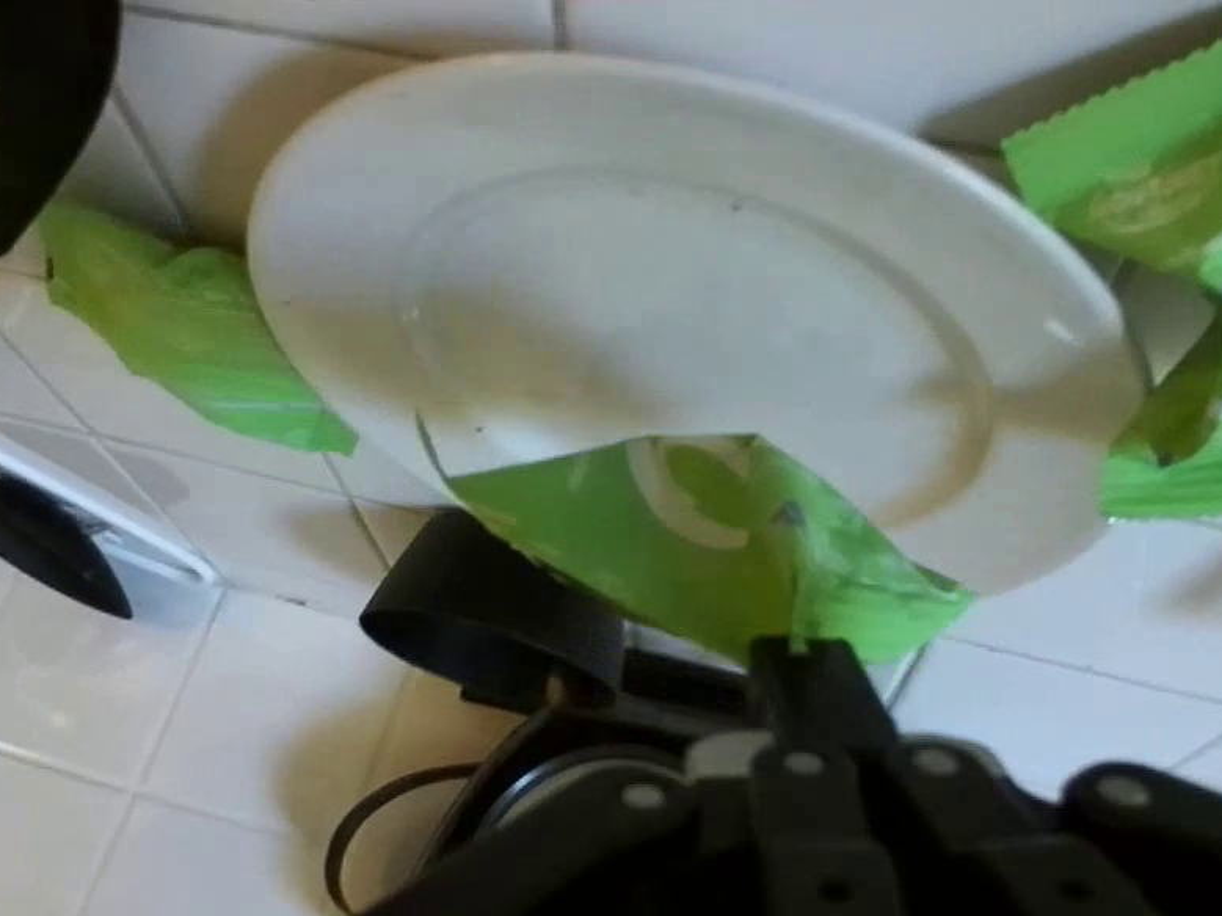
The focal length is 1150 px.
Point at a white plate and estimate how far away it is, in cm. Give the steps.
Location: (607, 221)
Endpoints: (247, 219), (1143, 391)
Size in the image = √((1143 - 247)² + (391 - 219)²) = 912 px
True size ≈ 19.8 cm
Distance from the camera = focal length · true size / size in the image = 1150 · 19.8 / 912 = 25.0 cm
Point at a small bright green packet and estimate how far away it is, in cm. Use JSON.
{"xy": [672, 541], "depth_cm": 17.9}
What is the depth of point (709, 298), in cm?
26.1
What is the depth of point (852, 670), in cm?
15.5
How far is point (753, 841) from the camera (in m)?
0.11
